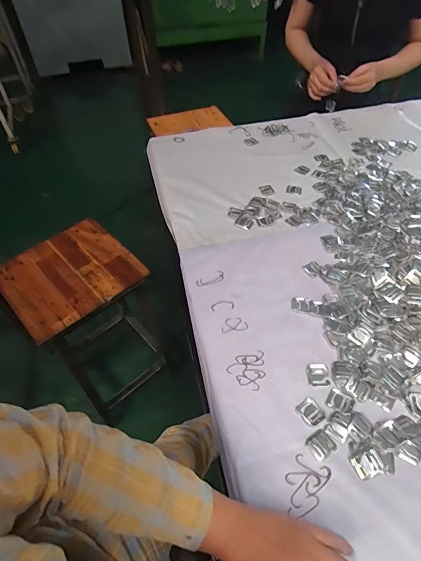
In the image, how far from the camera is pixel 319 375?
1.664ft

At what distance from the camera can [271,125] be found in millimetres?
956

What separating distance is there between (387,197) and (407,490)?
570 mm

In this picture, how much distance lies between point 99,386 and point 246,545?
1124 millimetres

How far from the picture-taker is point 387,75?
3.143 feet

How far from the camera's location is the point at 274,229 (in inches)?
27.87

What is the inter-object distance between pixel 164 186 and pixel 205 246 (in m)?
0.217

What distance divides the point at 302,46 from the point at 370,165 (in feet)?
1.563

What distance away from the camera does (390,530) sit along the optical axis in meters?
0.389

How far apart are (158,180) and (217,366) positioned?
0.482 meters

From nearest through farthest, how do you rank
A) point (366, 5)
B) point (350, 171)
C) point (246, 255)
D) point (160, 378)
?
point (246, 255) < point (350, 171) < point (366, 5) < point (160, 378)

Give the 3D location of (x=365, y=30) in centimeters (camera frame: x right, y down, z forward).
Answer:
(43.9, -70.7, 96.0)

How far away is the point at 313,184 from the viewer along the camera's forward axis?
2.593 feet

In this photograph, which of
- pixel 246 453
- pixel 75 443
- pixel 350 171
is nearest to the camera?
pixel 75 443

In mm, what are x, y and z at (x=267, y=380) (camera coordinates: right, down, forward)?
(85, 149, 508)

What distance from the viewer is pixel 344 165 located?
83.1 cm

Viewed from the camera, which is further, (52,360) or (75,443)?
(52,360)

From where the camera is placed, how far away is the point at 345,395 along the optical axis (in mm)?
487

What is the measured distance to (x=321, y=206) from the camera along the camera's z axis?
0.741 m

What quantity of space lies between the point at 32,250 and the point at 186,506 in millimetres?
762

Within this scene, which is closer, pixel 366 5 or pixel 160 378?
pixel 366 5

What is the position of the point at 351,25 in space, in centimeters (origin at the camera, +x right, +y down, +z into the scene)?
(39.1, -70.9, 94.5)

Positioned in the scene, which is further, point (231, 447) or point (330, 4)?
point (330, 4)
